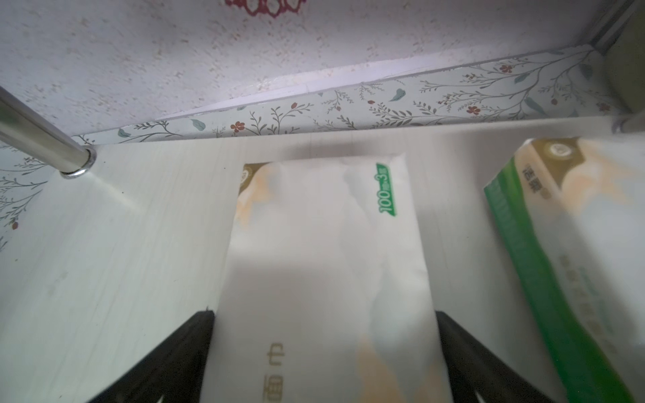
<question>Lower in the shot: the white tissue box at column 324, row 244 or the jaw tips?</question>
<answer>In the shot, the jaw tips appear lower than the white tissue box at column 324, row 244.</answer>
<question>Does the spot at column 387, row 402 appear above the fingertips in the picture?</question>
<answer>No.</answer>
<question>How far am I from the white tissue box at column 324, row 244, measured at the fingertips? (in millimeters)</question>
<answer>It measures 32 mm.</answer>
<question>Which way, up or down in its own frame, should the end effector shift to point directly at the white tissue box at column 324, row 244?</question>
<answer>It's up in the gripper's frame.</answer>
